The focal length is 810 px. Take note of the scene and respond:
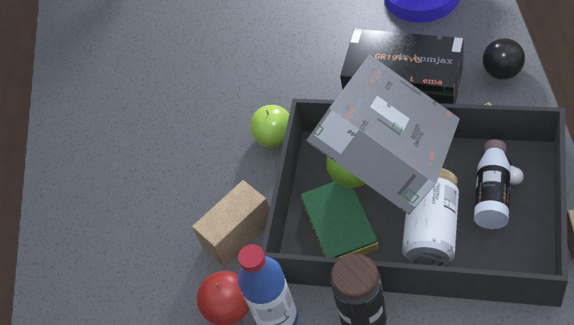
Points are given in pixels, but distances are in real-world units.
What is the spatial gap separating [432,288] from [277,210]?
0.230 m

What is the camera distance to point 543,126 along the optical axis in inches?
44.64

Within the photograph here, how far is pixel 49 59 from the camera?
1.426 metres

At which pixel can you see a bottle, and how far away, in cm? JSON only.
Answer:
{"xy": [493, 187], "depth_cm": 107.0}

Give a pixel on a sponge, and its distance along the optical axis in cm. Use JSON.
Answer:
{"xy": [339, 221], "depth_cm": 111.4}

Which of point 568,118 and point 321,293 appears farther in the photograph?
point 568,118

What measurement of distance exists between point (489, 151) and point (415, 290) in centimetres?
22.2

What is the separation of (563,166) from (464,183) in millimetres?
145

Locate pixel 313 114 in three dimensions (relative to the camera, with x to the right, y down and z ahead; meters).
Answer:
(0.039, -0.071, 1.203)

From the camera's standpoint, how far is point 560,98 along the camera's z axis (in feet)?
6.601

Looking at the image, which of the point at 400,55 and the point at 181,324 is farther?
the point at 400,55

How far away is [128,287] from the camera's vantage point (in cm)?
114.3

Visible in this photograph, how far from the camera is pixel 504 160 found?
3.608 ft

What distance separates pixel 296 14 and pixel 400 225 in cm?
45.4

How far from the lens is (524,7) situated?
2.197m

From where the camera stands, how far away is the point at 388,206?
114.5 cm

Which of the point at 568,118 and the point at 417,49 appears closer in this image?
the point at 417,49

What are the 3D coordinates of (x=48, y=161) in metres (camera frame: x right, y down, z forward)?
(-0.381, -0.002, 1.296)

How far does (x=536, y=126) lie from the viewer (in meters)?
1.138

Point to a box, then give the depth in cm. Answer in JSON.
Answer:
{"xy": [387, 134], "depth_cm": 98.1}
